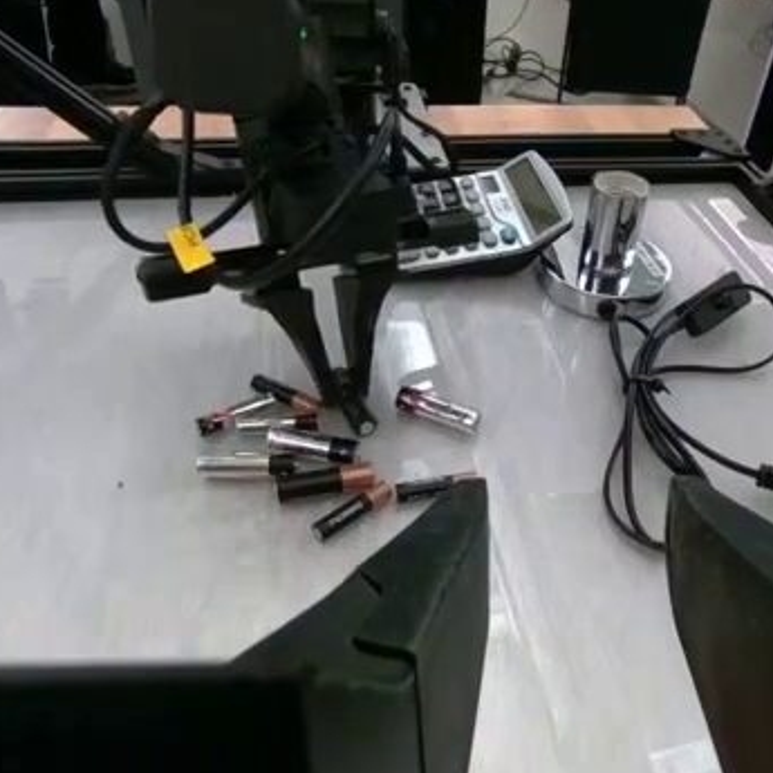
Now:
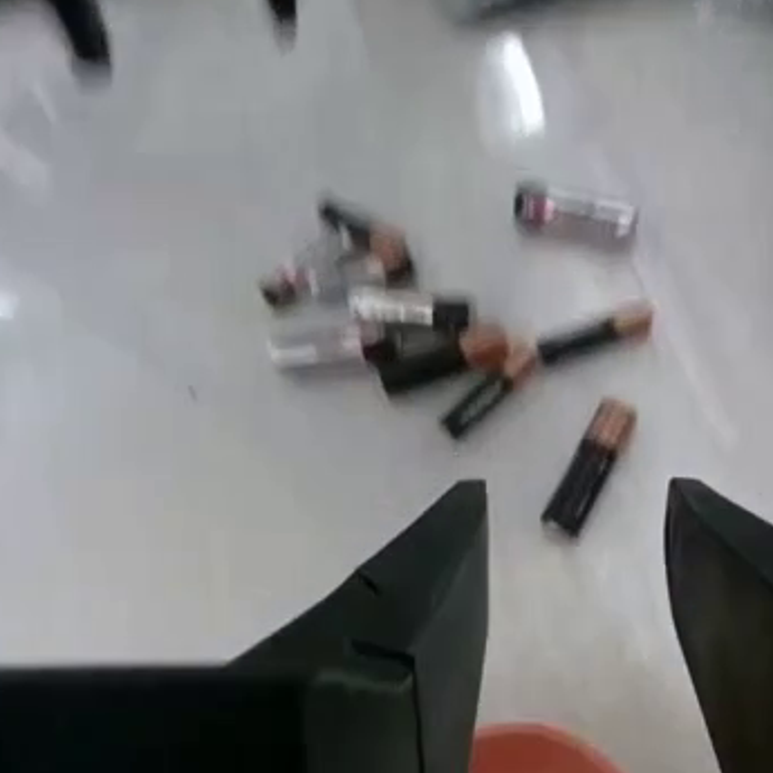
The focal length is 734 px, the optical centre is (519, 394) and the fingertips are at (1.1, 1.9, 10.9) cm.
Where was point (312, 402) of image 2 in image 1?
[217, 502]
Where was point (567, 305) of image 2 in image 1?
[421, 468]
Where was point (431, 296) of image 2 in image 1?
[330, 437]
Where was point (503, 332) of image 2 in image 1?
[372, 471]
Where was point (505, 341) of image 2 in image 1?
[373, 476]
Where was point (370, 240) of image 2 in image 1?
[291, 401]
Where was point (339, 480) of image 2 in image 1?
[227, 555]
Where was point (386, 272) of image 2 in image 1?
[297, 424]
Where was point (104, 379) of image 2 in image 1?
[46, 471]
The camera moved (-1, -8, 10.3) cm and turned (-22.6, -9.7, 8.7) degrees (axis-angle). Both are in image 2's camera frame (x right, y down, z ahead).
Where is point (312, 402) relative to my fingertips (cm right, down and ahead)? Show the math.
Same point in image 1: (217, 502)
Lens distortion: small
With the camera's turn undone = (217, 502) rotated by (22.6, 9.7, -8.7) degrees = (350, 244)
Disparity in y = 244 - 402 = -158 px
Pixels from centre = 244 - 394 = -150 px
Depth = (focal length * move down - pixels from centre * move ahead) / disparity = (734 * (-8) - (-150) * 10.3) / (-158) = (-5872 - (-1545)) / (-158) = -4327 / (-158) = 27.4 cm
Right of the camera = (x - centre x) * depth / focal length = (312 - 519) * 27.4 / 734 = -7.7 cm
Down from the camera = (y - centre y) * depth / focal length = (402 - 394) * 27.4 / 734 = 0.3 cm
Offset = (right, down, depth) - fingertips = (-7.7, 0.3, 27.4) - (1.1, 1.9, 10.9) = (-8.8, -1.6, 16.5) cm
Between the fingers? no
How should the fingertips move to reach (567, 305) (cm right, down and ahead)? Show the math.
Same point in image 1: (421, 468)
Lens distortion: small
With the camera's turn undone = (421, 468) rotated by (22.6, 9.7, -8.7) degrees = (536, 178)
Disparity in y = 178 - 305 = -127 px
Pixels from centre = 178 - 394 = -216 px
Depth = (focal length * move down - pixels from centre * move ahead) / disparity = (734 * (-8) - (-216) * 10.3) / (-127) = (-5872 - (-2224.8)) / (-127) = -3647.2 / (-127) = 28.7 cm
Right of the camera = (x - centre x) * depth / focal length = (567 - 519) * 28.7 / 734 = 1.9 cm
Down from the camera = (y - centre y) * depth / focal length = (305 - 394) * 28.7 / 734 = -3.5 cm
Offset = (right, down, depth) - fingertips = (1.9, -3.5, 28.7) - (1.1, 1.9, 10.9) = (0.8, -5.4, 17.8) cm
Between the fingers? no
